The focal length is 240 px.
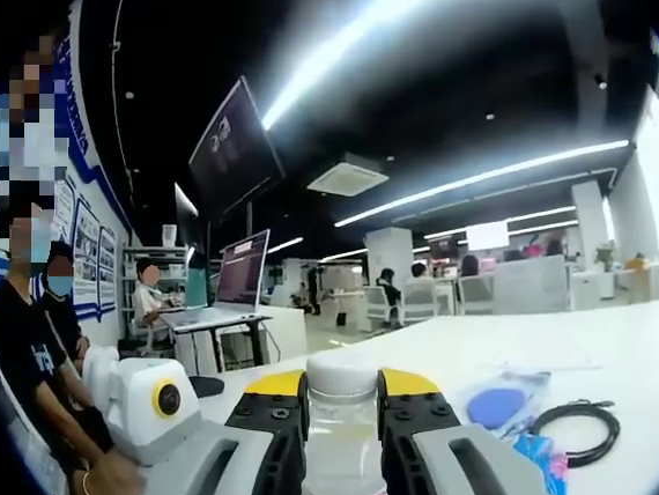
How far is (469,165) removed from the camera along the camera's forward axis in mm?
3272

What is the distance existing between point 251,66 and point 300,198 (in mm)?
3268

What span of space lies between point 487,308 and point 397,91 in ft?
7.682

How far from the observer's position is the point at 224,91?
174.1 centimetres

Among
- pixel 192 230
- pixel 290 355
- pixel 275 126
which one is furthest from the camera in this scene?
pixel 275 126

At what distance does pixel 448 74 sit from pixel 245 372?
8.492 feet

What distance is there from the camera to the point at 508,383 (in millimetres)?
274

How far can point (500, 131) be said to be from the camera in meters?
2.324

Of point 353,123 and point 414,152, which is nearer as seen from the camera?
point 353,123

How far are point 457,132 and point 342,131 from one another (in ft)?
4.738

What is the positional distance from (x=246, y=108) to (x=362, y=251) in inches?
191.32

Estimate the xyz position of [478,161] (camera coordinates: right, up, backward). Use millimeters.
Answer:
(2253, 1364, -3104)

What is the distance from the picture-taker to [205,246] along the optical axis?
1.540m

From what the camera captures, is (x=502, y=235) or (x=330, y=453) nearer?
(x=330, y=453)

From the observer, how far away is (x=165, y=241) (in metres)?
3.886

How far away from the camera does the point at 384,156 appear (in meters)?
3.292

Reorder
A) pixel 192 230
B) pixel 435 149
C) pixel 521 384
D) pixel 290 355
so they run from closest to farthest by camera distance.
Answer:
pixel 521 384, pixel 192 230, pixel 290 355, pixel 435 149

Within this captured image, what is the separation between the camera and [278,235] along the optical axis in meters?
5.373

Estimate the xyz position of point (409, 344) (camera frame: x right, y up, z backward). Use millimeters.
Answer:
(259, -310, -718)

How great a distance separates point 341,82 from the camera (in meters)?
1.944

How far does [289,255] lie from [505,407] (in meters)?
5.212

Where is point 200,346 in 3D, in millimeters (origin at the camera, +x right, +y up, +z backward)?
(-893, -660, -1412)

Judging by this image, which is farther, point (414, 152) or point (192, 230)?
point (414, 152)
